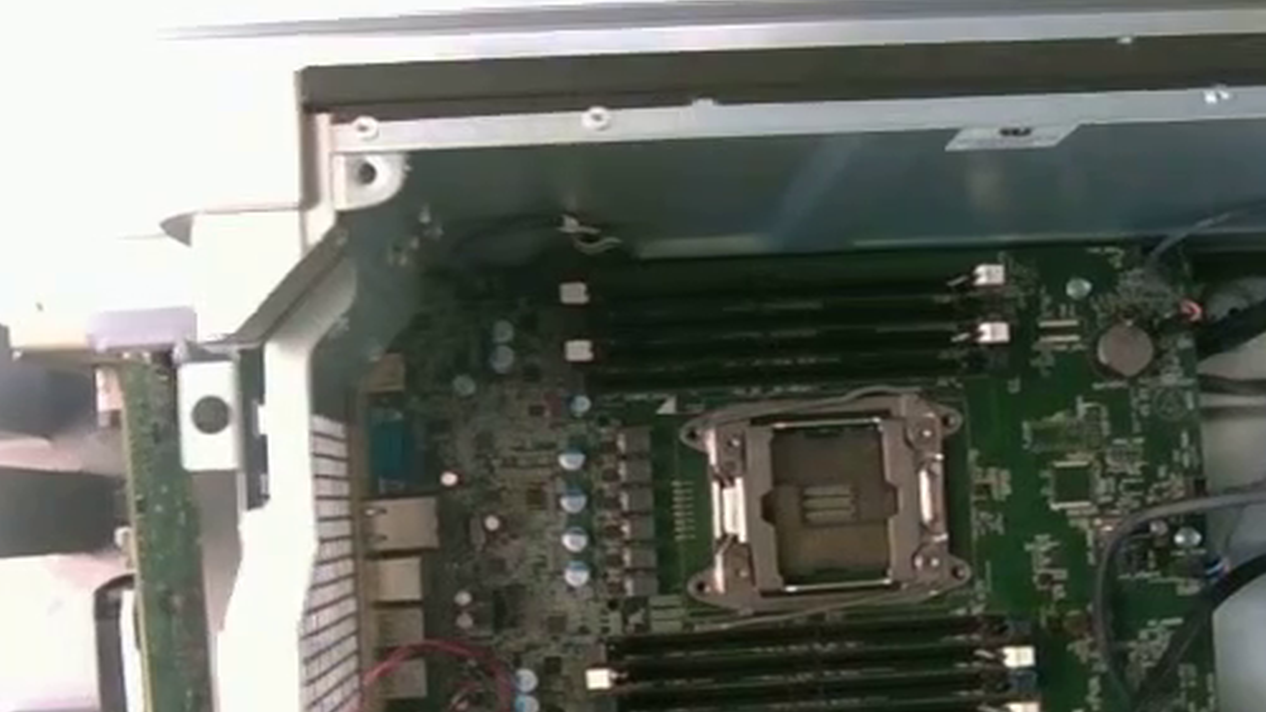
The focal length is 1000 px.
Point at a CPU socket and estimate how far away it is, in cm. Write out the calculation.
Location: (832, 486)
Edge pixels: (714, 511), (943, 491)
Size in the image = √((943 − 714)² + (511 − 491)²) = 230 px
True size ≈ 8.3 cm
Distance from the camera = focal length × true size / size in the image = 1000 × 8.3 / 230 = 36.1 cm
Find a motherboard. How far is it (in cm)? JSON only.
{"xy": [741, 564], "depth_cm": 35.9}
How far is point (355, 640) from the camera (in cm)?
32.1
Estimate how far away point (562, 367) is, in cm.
36.0
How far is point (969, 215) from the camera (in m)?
0.331
